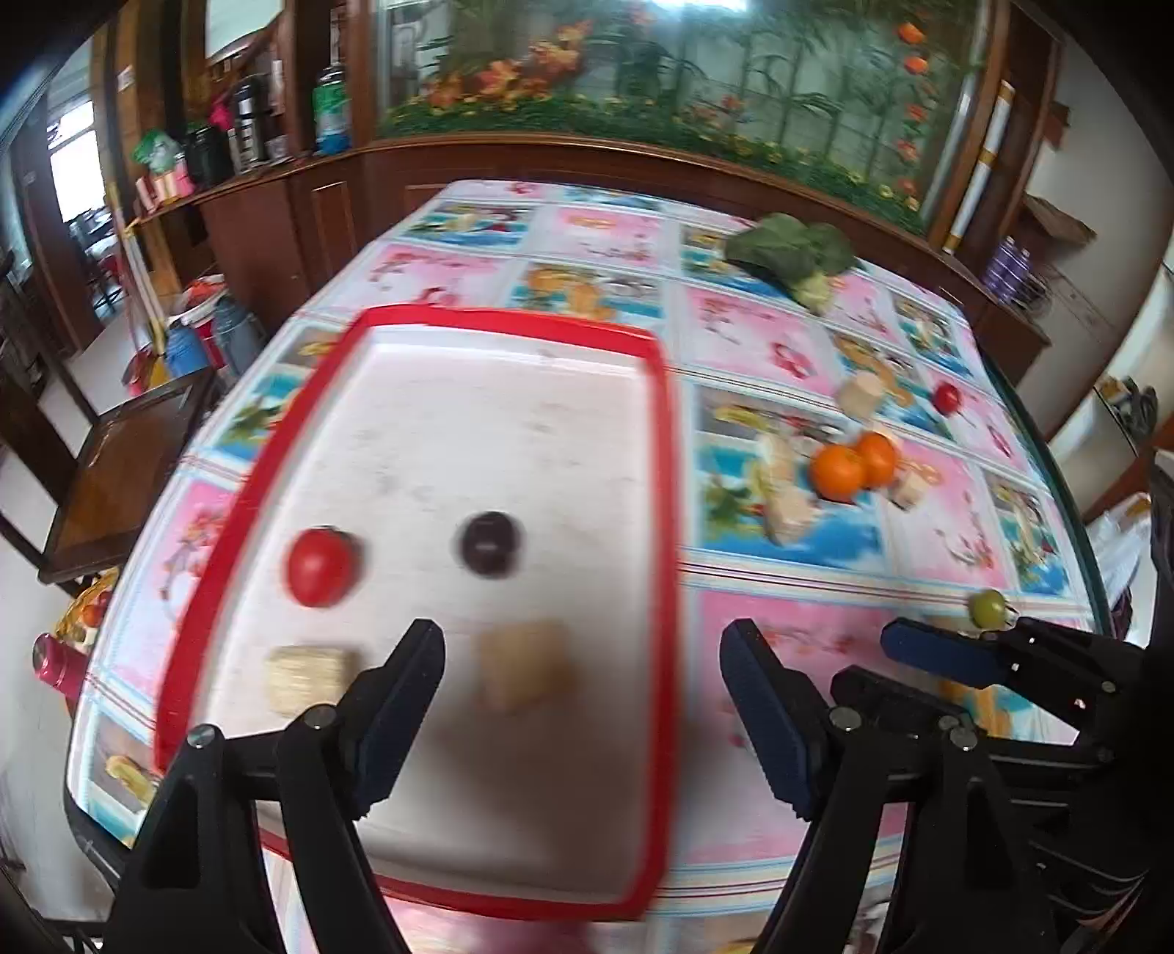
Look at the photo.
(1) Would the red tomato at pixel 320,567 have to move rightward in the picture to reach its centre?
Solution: Yes
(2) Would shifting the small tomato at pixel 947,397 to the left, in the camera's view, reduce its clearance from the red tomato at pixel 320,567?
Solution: Yes
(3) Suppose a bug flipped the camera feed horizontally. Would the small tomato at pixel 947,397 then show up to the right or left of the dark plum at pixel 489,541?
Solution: Left
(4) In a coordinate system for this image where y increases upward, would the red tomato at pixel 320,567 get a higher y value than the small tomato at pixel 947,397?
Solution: No
